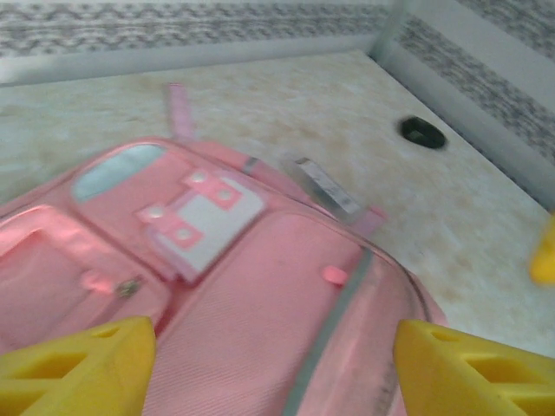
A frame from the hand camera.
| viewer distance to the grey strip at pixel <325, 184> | 0.491 meters |
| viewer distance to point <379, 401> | 0.216 meters |
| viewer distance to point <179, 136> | 0.504 meters |
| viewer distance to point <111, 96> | 0.521 meters |
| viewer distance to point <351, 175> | 0.545 meters |
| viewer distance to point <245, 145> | 0.529 meters |
